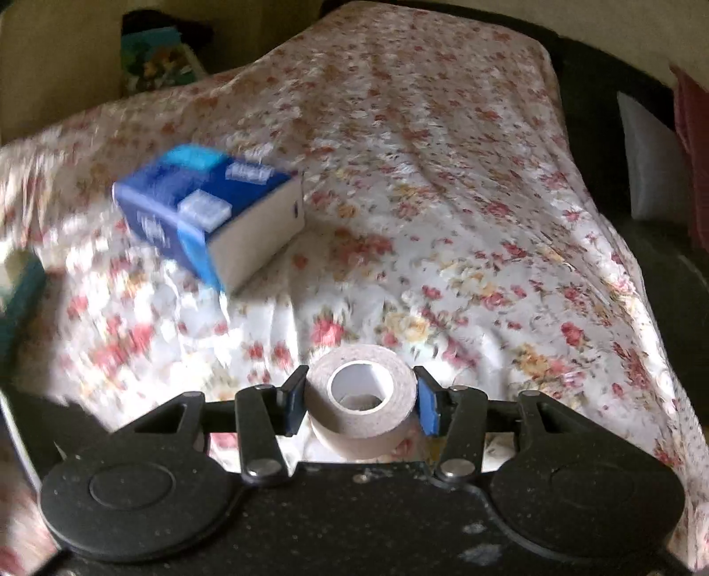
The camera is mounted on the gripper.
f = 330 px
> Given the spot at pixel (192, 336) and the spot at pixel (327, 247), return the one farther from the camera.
The spot at pixel (327, 247)
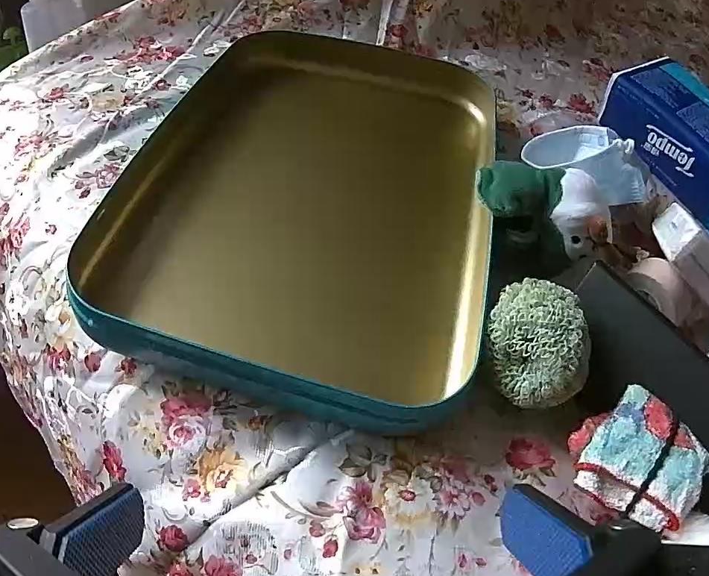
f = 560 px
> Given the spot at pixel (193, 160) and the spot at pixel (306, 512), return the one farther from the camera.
The spot at pixel (193, 160)
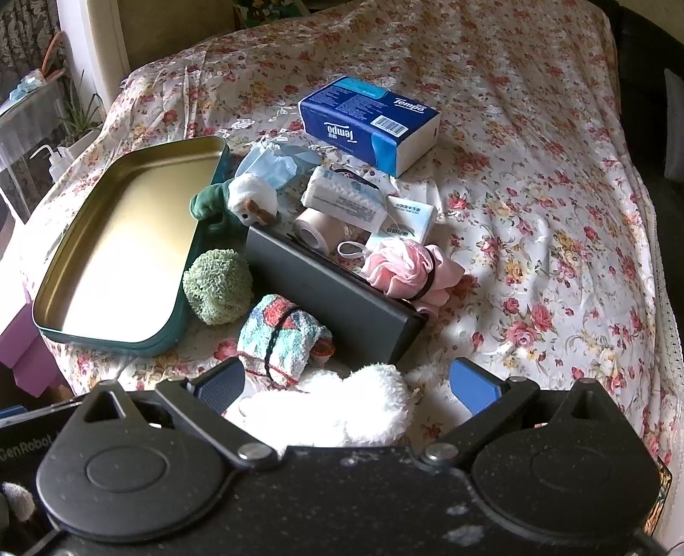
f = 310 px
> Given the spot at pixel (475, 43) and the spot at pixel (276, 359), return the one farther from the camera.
The spot at pixel (475, 43)
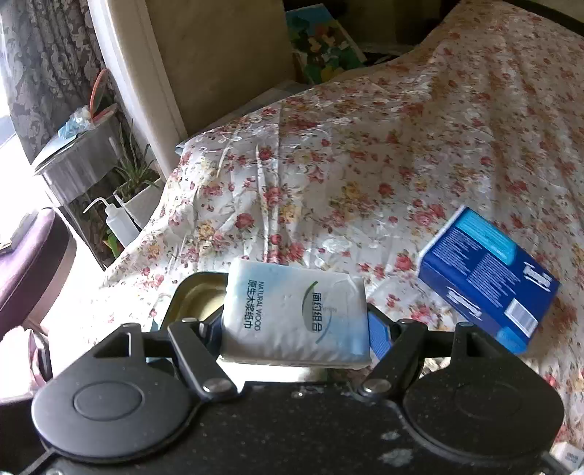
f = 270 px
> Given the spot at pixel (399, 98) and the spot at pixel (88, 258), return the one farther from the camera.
The spot at pixel (88, 258)
